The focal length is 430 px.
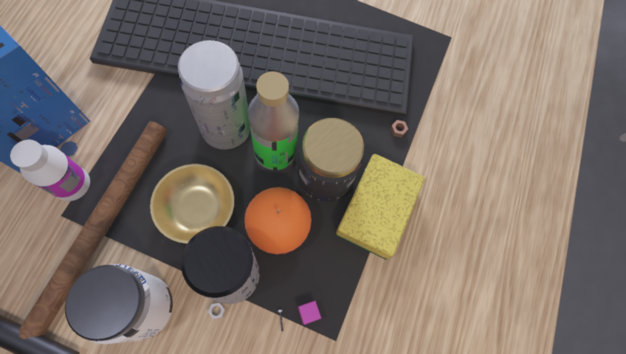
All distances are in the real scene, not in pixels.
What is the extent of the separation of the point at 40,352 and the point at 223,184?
0.842ft

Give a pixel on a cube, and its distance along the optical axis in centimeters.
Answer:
[309,313], 47.8 centimeters

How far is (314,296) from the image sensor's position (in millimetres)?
504

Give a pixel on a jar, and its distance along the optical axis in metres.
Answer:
[329, 158], 0.454 metres

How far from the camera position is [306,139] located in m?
0.459

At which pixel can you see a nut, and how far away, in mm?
[211, 310], 484 mm

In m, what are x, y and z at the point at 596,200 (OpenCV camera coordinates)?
(0.997, 0.082, 1.501)

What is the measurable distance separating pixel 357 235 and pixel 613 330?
4.303ft

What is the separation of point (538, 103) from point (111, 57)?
60.0 cm

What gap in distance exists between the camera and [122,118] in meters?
0.563

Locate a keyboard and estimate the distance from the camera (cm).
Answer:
(263,47), 59.3 cm

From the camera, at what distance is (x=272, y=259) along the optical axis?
51.5 cm

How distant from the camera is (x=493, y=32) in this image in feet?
2.138

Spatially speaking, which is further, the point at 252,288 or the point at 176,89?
the point at 176,89

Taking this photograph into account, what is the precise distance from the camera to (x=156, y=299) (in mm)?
424

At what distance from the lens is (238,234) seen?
1.318 feet

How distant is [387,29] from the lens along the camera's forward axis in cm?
63.9

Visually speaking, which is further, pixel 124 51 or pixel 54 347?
pixel 124 51

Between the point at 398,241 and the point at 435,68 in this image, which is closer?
the point at 398,241

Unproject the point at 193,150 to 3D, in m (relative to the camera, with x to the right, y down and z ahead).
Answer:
(-0.155, -0.034, 0.554)

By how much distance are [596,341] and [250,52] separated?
55.58 inches
